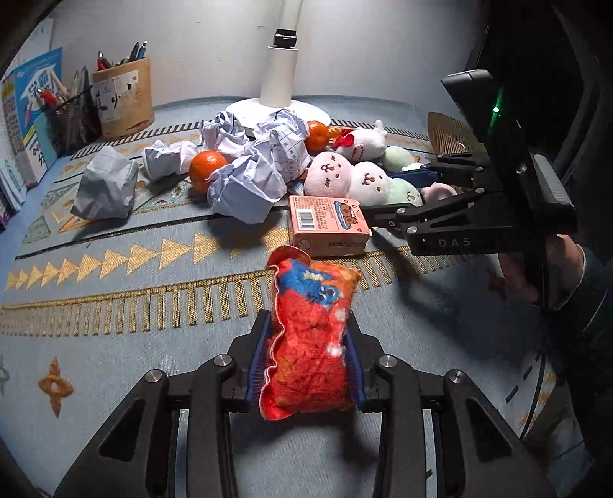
Which way, up or down in the image, would the fuzzy red felt pouch have to slide to end up at the orange box at 326,227? up
Compared with 9 cm, is the orange box at 326,227 wider? (yes/no) no
Moving the fuzzy red felt pouch so it sits at the orange box at 326,227: farther from the camera, or closer to the camera? farther
